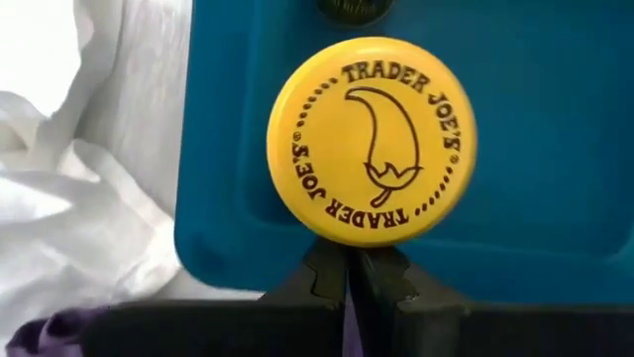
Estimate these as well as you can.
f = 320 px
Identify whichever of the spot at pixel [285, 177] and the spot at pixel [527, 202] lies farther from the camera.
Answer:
The spot at pixel [527, 202].
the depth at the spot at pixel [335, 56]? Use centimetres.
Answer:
Roughly 7.1 centimeters.
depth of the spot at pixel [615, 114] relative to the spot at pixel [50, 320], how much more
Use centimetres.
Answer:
Roughly 2.8 centimeters.
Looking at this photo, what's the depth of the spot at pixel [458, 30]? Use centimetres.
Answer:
Roughly 18.0 centimeters.
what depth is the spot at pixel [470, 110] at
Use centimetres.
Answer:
Roughly 7.4 centimeters.
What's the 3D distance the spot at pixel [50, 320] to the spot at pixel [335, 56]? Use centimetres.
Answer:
Roughly 19.3 centimeters.
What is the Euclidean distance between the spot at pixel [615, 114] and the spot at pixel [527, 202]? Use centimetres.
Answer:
Roughly 7.2 centimeters.
